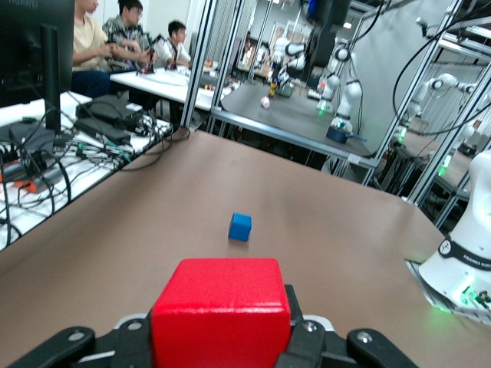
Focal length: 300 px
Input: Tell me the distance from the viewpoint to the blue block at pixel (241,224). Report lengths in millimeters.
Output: 747 mm
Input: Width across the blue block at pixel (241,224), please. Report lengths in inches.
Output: 2.0 in
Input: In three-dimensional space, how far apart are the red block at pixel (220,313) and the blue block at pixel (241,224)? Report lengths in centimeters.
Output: 64.5 cm
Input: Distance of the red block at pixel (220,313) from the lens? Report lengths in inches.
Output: 4.1 in
